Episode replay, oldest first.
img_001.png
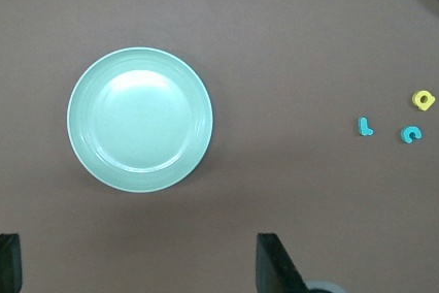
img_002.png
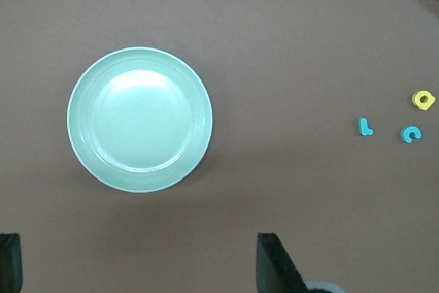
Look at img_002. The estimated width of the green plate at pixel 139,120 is 0.200 m.
